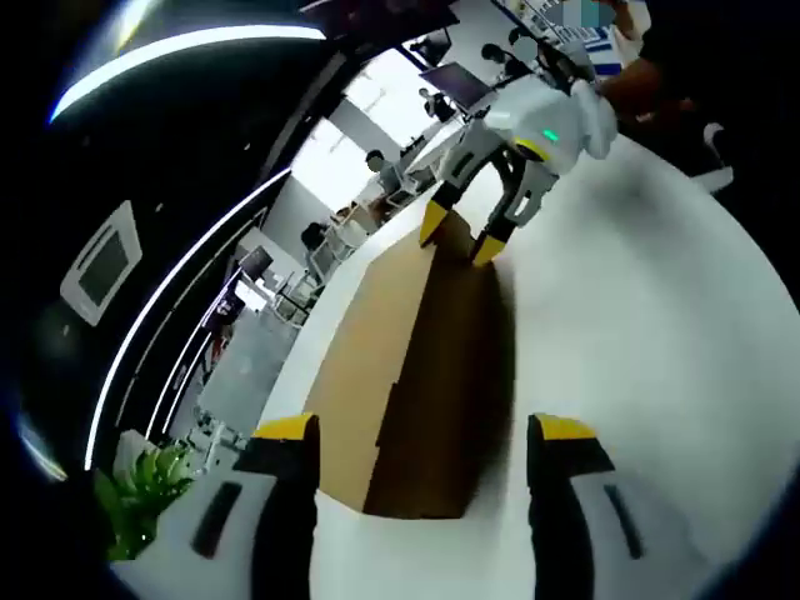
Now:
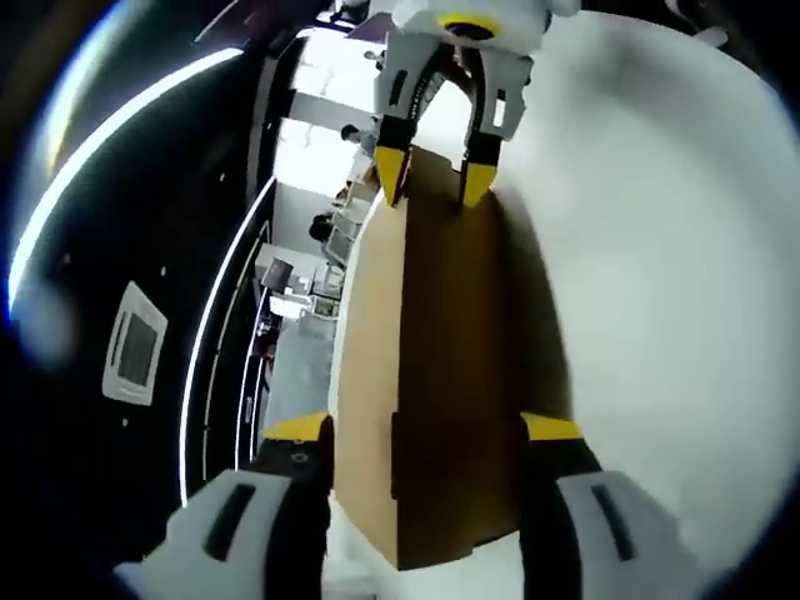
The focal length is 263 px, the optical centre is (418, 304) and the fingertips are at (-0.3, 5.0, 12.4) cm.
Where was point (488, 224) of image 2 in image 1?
[482, 281]
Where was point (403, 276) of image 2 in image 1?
[419, 303]
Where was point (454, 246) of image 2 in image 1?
[457, 289]
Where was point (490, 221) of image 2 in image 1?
[484, 280]
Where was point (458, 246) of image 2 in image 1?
[459, 290]
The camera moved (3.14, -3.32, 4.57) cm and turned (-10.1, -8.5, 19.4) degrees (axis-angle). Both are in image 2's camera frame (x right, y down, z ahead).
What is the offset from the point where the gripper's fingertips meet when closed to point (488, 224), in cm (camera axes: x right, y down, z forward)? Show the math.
Match in image 1: (482, 281)
Lens distortion: too large to triangulate
Depth by eye ~ 21.3 cm
Right of the camera ~ 6.0 cm
Down from the camera ~ -6.9 cm
From the fingertips = (right, down, depth) - fingertips = (6.0, -6.9, 21.3) - (-0.3, 5.0, 12.4) = (6.3, -11.9, 8.9) cm
Between the fingers? no
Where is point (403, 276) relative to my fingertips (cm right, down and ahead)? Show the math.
Match in image 1: (419, 303)
Lens distortion: small
Without the rotation = (419, 303) rotated by (10.1, 8.5, -19.4) degrees = (450, 250)
Disparity in x = 450 - 403 = 47 px
Pixels from centre = 450 - 418 = 32 px
Depth = (focal length * move right - pixels from centre * move ahead) / disparity = (263 * 3.14 - 32 * 4.57) / 47 = (825.82 - 146.24) / 47 = 679.58 / 47 = 14.5 cm
Right of the camera = (x - centre x) * depth / focal length = (403 - 418) * 14.5 / 263 = -0.8 cm
Down from the camera = (y - centre y) * depth / focal length = (276 - 304) * 14.5 / 263 = -1.5 cm
From the fingertips = (right, down, depth) - fingertips = (-0.8, -1.5, 14.5) - (-0.3, 5.0, 12.4) = (-0.5, -6.5, 2.1) cm
Between the fingers? no
